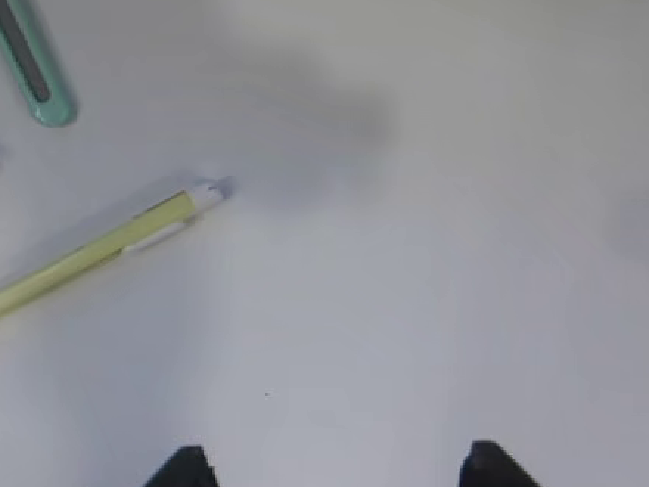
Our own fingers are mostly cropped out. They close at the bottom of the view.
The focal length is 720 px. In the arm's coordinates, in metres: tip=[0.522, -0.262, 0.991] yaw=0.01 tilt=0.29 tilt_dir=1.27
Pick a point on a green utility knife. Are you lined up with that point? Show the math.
Green utility knife: pixel (9, 15)
Going straight down, the gripper lands at: (282, 304)
Offset right in the image ≈ -0.107 m
Offset up in the image ≈ 0.117 m
Image right, in the arm's axes = (cos(yaw), sin(yaw)) = (cos(0.01), sin(0.01)) = (1.000, 0.010)
Image up, in the arm's axes = (-sin(yaw), cos(yaw)) = (-0.010, 1.000)
Move = offset right × image right + offset up × image up = -0.107 × (1.000, 0.010) + 0.117 × (-0.010, 1.000) = (-0.108, 0.116) m
Goal = tip + move = (0.522, -0.262) + (-0.108, 0.116) = (0.414, -0.146) m
Length of the move = √((-0.108)² + 0.116²) = 0.158 m
Lined up (within 0.02 m)? 0.158 ≥ 0.02, so no
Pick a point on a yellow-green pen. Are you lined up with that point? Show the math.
Yellow-green pen: pixel (167, 216)
Going straight down, the gripper lands at: (282, 304)
Offset right in the image ≈ -0.048 m
Offset up in the image ≈ 0.037 m
Image right, in the arm's axes = (cos(yaw), sin(yaw)) = (cos(0.01), sin(0.01)) = (1.000, 0.010)
Image up, in the arm's axes = (-sin(yaw), cos(yaw)) = (-0.010, 1.000)
Move = offset right × image right + offset up × image up = -0.048 × (1.000, 0.010) + 0.037 × (-0.010, 1.000) = (-0.048, 0.037) m
Goal = tip + move = (0.522, -0.262) + (-0.048, 0.037) = (0.474, -0.225) m
Length of the move = √((-0.048)² + 0.037²) = 0.061 m
Lined up (within 0.02 m)? 0.061 ≥ 0.02, so no
